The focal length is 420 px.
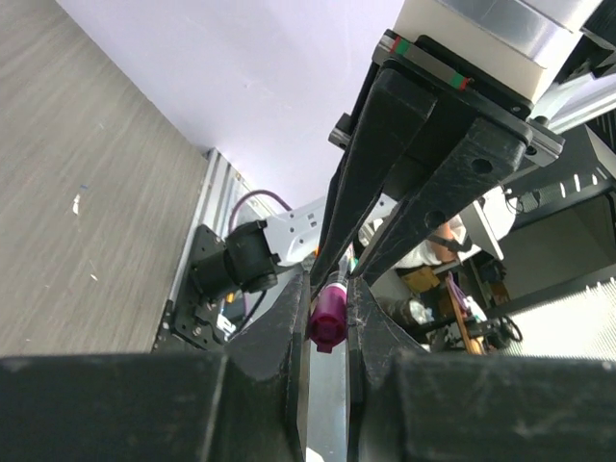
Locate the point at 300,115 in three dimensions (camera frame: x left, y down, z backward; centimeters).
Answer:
(1.2, -21.3, -77.4)

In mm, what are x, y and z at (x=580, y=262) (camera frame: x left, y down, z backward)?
(-2920, 335, -4246)

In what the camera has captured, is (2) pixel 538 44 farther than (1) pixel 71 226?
No

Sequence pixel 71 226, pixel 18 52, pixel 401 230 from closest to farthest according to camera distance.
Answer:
pixel 401 230 → pixel 71 226 → pixel 18 52

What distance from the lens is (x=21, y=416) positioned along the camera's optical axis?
0.033m

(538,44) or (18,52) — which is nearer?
(538,44)

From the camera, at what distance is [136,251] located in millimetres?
538

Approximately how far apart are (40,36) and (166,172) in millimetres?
230

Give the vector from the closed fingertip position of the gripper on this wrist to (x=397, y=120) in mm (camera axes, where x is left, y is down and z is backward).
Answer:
(-27, -59, -2)

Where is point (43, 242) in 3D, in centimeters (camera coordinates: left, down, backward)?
(26.7, 1.1, -43.5)

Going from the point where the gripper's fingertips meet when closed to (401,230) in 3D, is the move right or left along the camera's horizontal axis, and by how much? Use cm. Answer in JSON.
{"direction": "right", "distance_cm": 3.4}

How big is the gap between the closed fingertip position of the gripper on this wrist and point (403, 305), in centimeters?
346.4

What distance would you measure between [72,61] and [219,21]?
0.722ft

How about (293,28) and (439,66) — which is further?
(293,28)

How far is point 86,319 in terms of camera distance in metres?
0.438

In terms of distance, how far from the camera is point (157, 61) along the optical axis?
695 millimetres

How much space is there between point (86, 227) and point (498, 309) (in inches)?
178.40

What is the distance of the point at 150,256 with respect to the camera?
0.556 meters

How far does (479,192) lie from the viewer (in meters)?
0.156

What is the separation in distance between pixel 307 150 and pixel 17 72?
47.2 centimetres

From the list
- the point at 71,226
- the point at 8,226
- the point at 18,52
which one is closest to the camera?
the point at 8,226

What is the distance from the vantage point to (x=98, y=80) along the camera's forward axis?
0.615 metres

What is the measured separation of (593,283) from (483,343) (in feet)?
5.639

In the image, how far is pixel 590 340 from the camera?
3.768 meters

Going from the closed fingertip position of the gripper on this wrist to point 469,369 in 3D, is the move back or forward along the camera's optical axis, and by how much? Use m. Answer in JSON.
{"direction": "back", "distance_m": 0.111}

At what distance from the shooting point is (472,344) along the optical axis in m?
2.803

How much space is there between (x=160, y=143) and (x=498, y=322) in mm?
3704
